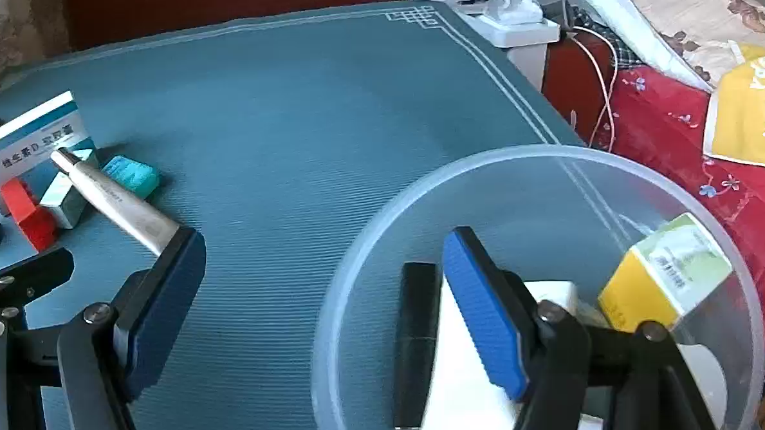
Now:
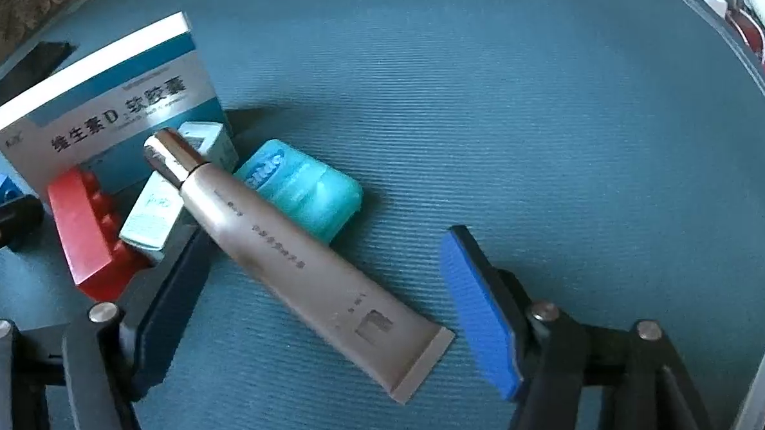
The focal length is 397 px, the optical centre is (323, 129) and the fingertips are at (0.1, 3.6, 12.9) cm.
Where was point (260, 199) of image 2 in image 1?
[108, 177]
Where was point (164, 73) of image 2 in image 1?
[62, 122]
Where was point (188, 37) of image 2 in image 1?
[73, 103]
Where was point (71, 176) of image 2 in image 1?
[14, 181]
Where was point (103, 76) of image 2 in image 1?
[30, 125]
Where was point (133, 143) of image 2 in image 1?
[47, 162]
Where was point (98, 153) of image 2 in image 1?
[28, 169]
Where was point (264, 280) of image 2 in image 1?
[106, 208]
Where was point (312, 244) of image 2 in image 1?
[132, 196]
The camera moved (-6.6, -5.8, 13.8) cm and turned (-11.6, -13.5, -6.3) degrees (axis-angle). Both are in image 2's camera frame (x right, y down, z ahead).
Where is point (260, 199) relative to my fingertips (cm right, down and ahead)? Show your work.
In image 1: (108, 177)
Lens distortion: large, but it mostly cancels out here
Corrected for the turn = (108, 177) rotated by (11.6, 13.5, 6.3) degrees = (218, 79)
Shift in y = 79 − 199 = -120 px
Pixels from centre = 79 − 129 = -50 px
Depth = (focal length × move down − pixels from centre × move ahead) ÷ shift = (397 × (-5.8) − (-50) × 13.8) ÷ (-120) = (-2302.6 − (-690)) ÷ (-120) = -1612.6 ÷ (-120) = 13.4 cm
Right of the camera = (x − centre x) × depth ÷ focal length = (260 − 323) × 13.4 ÷ 397 = -2.1 cm
Down from the camera = (y − centre y) × depth ÷ focal length = (199 − 129) × 13.4 ÷ 397 = 2.4 cm
From the fingertips = (right, down, depth) − fingertips = (-2.1, 2.4, 13.4) − (0.1, 3.6, 12.9) = (-2.2, -1.2, 0.5) cm
Would closing now pinch that exact spot? maybe
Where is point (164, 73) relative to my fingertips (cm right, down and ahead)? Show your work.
In image 1: (62, 122)
Lens distortion: too large to triangulate
Depth ≈ 16.0 cm
Right of the camera ≈ -6.8 cm
Down from the camera ≈ -2.4 cm
From the fingertips = (right, down, depth) − fingertips = (-6.8, -2.4, 16.0) − (0.1, 3.6, 12.9) = (-6.9, -6.0, 3.1) cm
Would closing now pinch that exact spot? no
